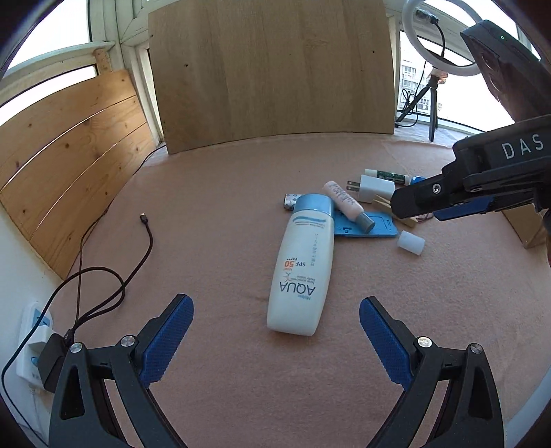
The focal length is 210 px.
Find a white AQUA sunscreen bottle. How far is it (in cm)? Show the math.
Location: (305, 258)
Edges: (277, 258), (331, 269)
Size in the image = √((331 − 277)² + (269 − 258)²) = 55 px
Actual size ≈ 4.6 cm
Depth = focal length × actual size ÷ size in the image = 210 × 4.6 ÷ 55 = 17.6 cm
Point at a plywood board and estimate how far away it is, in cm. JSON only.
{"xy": [243, 69], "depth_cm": 34.1}
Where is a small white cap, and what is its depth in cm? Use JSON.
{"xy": [408, 241], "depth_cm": 18.9}
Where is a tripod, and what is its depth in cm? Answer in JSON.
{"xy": [435, 117], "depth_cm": 37.3}
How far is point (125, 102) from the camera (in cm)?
34.9
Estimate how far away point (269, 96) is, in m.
0.380
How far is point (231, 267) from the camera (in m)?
0.203
